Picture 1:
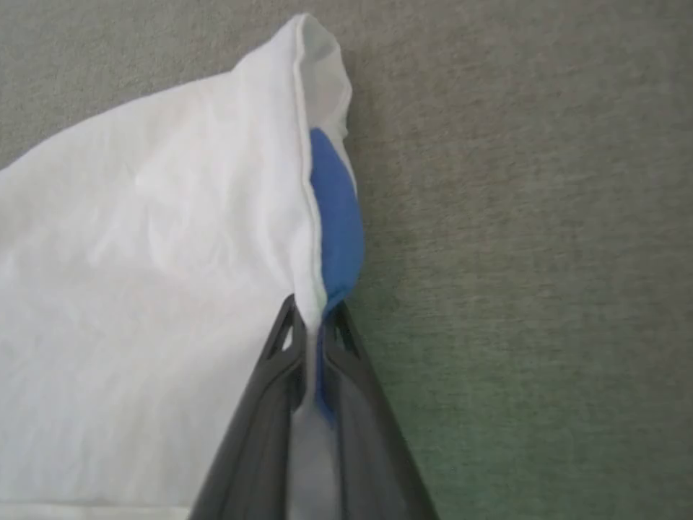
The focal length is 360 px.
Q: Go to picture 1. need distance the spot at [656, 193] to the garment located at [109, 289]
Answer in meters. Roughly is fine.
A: 0.19 metres.
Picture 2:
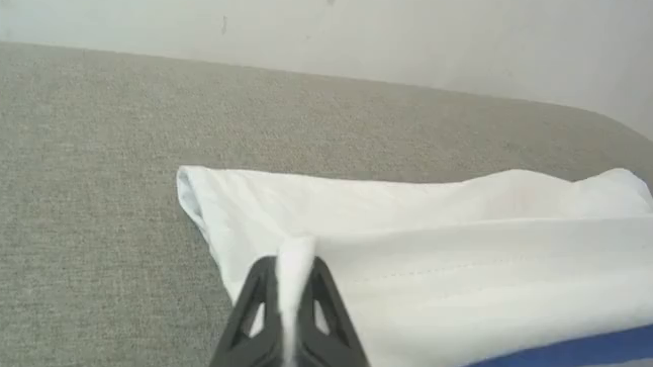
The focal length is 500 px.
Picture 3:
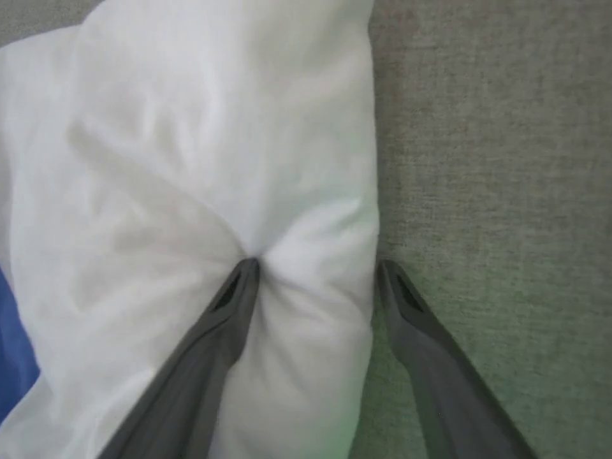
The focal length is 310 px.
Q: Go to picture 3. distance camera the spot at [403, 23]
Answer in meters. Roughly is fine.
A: 0.10 metres.
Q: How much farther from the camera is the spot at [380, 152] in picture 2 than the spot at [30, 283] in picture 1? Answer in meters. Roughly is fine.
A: 0.24 metres.
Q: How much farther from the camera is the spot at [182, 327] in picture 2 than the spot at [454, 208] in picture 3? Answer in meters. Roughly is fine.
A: 0.11 metres.
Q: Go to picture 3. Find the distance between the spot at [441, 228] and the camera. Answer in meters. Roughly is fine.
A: 0.10 metres.
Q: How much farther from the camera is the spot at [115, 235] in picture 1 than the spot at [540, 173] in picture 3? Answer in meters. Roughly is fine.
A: 0.05 metres.
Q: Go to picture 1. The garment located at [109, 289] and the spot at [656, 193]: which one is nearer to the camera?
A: The spot at [656, 193].
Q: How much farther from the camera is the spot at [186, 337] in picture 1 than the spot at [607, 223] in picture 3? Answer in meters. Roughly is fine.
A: 0.04 metres.
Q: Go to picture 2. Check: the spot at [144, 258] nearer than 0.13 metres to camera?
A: No.
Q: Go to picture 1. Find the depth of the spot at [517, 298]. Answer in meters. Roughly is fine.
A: 0.11 metres.
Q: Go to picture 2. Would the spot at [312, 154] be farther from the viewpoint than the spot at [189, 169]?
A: Yes.
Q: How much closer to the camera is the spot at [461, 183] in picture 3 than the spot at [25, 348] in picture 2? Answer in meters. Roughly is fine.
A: 0.09 metres.
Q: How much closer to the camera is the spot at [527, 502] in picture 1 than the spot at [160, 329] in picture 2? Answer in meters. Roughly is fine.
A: 0.10 metres.
